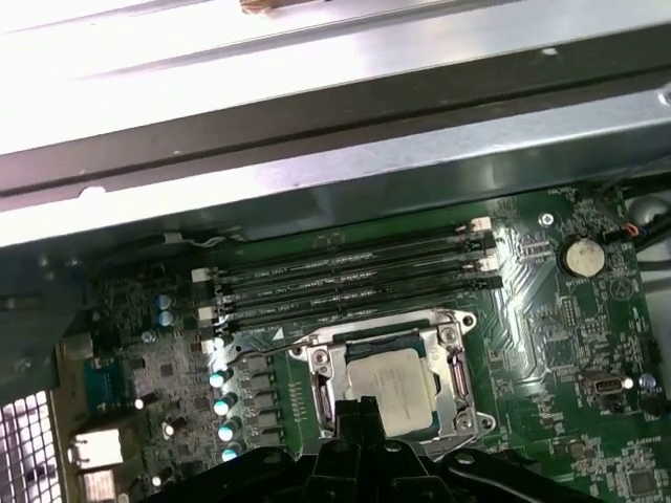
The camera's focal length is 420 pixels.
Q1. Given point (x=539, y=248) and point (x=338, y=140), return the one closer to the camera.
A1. point (x=338, y=140)

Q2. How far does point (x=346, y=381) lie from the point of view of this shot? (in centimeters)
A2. 21.9 centimetres

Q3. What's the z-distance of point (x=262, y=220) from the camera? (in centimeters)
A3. 20.2 centimetres

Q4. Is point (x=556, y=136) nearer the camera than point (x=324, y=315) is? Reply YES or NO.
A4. YES

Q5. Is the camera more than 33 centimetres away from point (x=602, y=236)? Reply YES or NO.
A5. NO

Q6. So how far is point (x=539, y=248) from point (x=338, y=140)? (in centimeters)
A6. 18.3 centimetres

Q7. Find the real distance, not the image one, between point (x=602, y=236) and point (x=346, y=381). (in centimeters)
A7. 15.9 centimetres

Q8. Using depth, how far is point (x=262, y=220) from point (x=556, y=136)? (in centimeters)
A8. 14.5 centimetres

